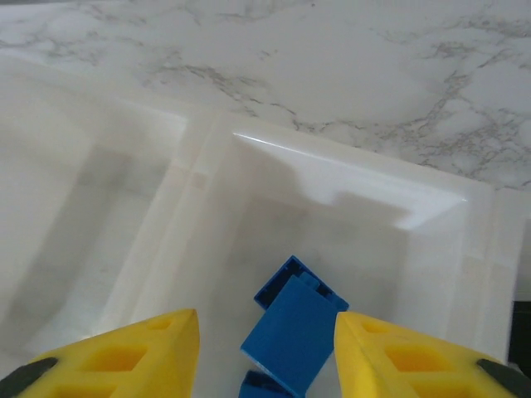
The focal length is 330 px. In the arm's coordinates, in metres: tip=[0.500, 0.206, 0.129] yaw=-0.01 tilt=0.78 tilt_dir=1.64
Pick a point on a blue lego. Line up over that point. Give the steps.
Blue lego: pixel (290, 343)
Where the gripper would land: (275, 325)
Gap right in the picture ≈ 0.006 m
Gap up in the picture ≈ -0.007 m
Picture right, in the arm's axes = (cos(yaw), sin(yaw)) = (cos(-0.01), sin(-0.01)) = (1.000, -0.010)
Picture up, in the arm's axes = (-sin(yaw), cos(yaw)) = (0.010, 1.000)
Move = gap right * picture right + gap up * picture up = 0.006 * (1.000, -0.010) + (-0.007) * (0.010, 1.000) = (0.006, -0.007) m
New position = tip + move = (0.500, 0.206) + (0.006, -0.007) = (0.506, 0.199) m
Distance to move = sqrt(0.006^2 + (-0.007)^2) = 0.009 m
Lined up before the move (within 0.02 m)? 0.009 < 0.02, so yes
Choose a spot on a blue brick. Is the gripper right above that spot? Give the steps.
Blue brick: pixel (257, 385)
Where the gripper would land: (275, 325)
Gap right in the picture ≈ -0.010 m
Gap up in the picture ≈ -0.028 m
Picture right, in the arm's axes = (cos(yaw), sin(yaw)) = (cos(-0.01), sin(-0.01)) = (1.000, -0.010)
Picture up, in the arm's axes = (-sin(yaw), cos(yaw)) = (0.010, 1.000)
Move = gap right * picture right + gap up * picture up = -0.010 * (1.000, -0.010) + (-0.028) * (0.010, 1.000) = (-0.010, -0.028) m
New position = tip + move = (0.500, 0.206) + (-0.010, -0.028) = (0.490, 0.178) m
Distance to move = sqrt((-0.010)^2 + (-0.028)^2) = 0.030 m
Lined up (within 0.02 m)? 0.030 >= 0.02, so no
